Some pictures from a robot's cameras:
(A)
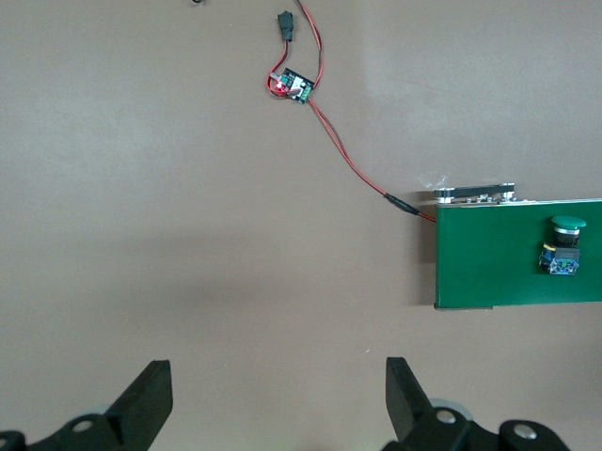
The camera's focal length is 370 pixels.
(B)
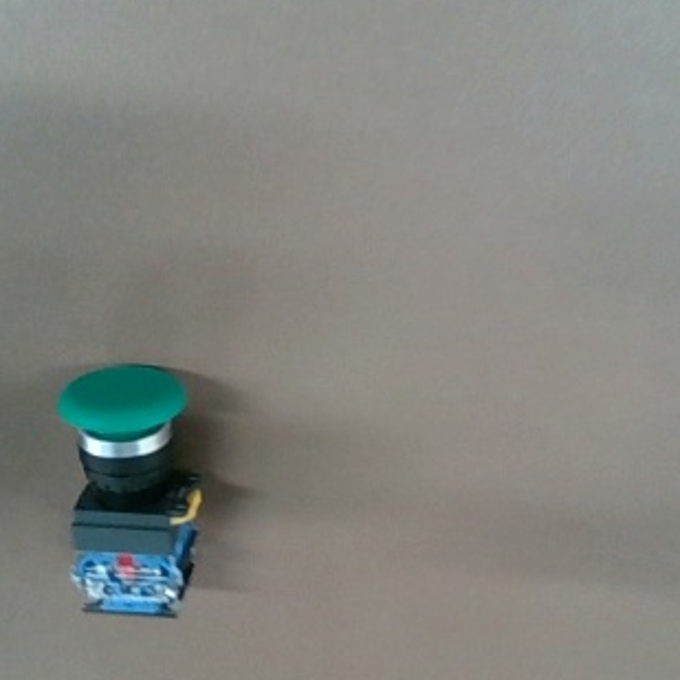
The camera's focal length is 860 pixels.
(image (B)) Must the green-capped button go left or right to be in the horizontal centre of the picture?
right

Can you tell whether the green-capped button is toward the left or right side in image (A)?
right

